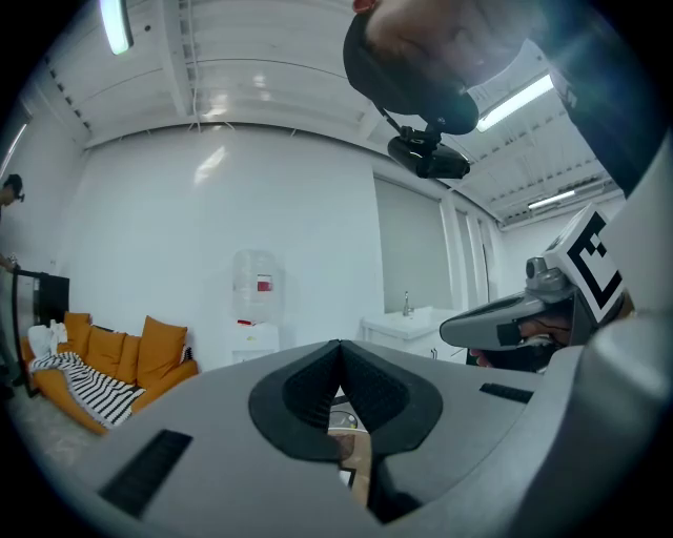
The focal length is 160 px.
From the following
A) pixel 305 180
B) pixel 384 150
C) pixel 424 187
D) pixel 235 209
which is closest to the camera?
pixel 235 209

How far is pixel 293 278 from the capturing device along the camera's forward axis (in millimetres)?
1217

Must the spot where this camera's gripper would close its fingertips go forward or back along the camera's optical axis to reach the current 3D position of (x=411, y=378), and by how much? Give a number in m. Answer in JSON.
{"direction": "back", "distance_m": 0.056}

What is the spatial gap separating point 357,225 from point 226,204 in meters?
1.173

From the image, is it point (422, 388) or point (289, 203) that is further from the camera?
point (289, 203)

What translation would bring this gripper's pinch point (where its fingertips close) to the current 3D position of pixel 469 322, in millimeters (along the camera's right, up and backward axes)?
(112, 4, -11)

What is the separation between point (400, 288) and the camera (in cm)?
173.2

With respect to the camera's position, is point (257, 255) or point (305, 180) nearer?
point (257, 255)

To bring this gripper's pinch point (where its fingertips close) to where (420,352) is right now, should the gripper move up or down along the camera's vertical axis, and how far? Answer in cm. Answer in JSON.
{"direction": "down", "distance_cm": 53.5}

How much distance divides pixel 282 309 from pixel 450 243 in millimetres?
2647

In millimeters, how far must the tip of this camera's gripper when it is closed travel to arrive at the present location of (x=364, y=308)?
1353

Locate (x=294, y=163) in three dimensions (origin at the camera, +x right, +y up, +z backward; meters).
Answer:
(-0.443, 1.037, -1.356)

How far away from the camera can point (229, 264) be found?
41.46 inches

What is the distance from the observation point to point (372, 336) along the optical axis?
1260 millimetres

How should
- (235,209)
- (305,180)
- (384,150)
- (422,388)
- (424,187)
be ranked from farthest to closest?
(424,187)
(384,150)
(305,180)
(235,209)
(422,388)

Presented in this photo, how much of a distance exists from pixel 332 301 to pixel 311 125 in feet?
5.810

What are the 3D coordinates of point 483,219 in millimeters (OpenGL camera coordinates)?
(3459, 1223, -3007)

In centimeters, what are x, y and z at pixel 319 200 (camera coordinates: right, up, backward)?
(-19.6, 64.0, -139.2)

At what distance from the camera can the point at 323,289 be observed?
1.293 m

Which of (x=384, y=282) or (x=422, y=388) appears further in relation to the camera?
(x=384, y=282)

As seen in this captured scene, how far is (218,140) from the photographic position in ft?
3.563

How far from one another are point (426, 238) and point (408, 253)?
50.1 cm

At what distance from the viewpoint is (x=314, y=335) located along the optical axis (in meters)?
1.215

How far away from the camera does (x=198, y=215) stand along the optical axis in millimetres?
989

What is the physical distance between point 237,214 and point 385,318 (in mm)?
1567

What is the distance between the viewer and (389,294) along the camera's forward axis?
1.656 m

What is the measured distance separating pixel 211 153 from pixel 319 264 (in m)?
1.493
